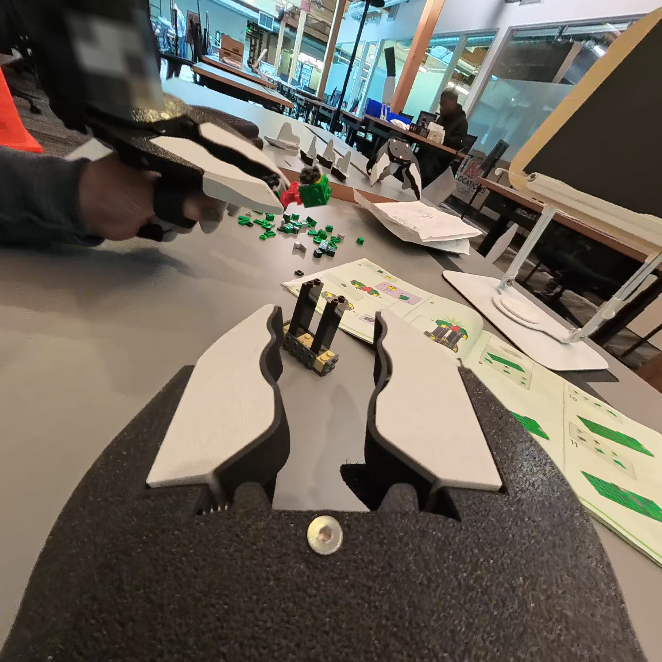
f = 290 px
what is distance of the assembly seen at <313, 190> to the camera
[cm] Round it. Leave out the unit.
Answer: 21
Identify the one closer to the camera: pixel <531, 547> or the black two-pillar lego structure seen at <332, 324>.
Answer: pixel <531, 547>
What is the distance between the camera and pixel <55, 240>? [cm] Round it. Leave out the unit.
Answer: 24
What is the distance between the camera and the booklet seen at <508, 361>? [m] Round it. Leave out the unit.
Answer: 0.33
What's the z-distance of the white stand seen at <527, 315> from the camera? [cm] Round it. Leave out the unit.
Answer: 44
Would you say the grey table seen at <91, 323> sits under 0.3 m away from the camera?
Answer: Yep
